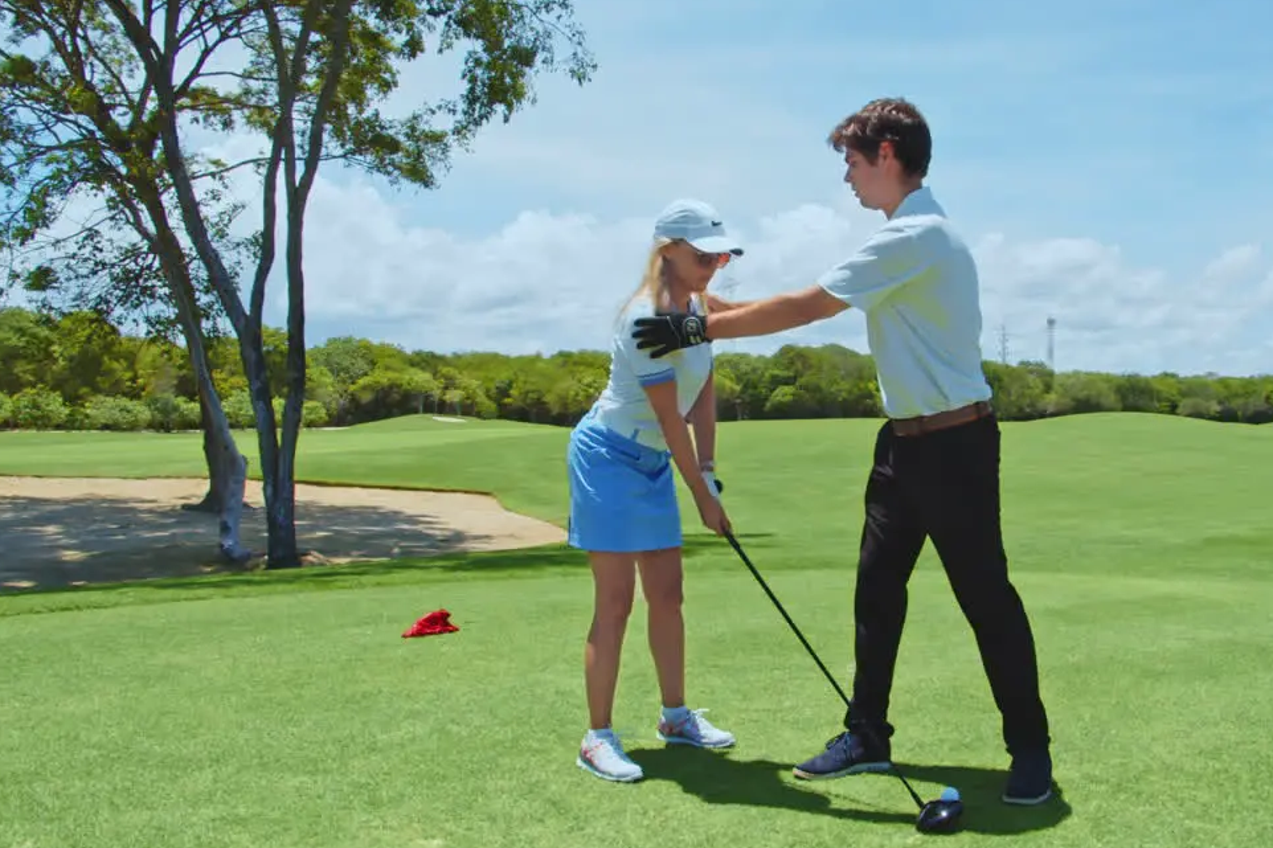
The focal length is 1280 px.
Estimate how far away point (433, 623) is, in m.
7.434
